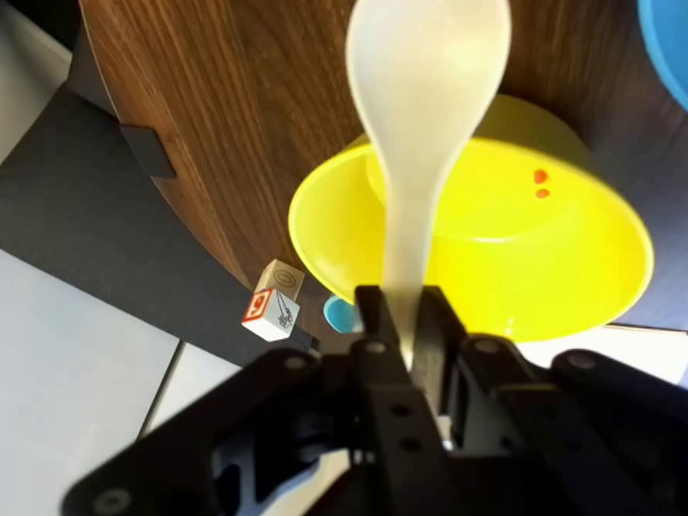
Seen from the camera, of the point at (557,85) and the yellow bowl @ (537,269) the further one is the yellow bowl @ (537,269).
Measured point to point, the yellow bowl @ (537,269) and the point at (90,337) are 149.1 centimeters apart.
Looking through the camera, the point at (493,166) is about 32.5 centimeters away.
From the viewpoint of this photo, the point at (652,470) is 11.3 centimeters away.
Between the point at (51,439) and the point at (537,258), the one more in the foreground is the point at (537,258).
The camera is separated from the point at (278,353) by 12.2 centimeters.
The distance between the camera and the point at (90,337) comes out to 156.3 centimeters.
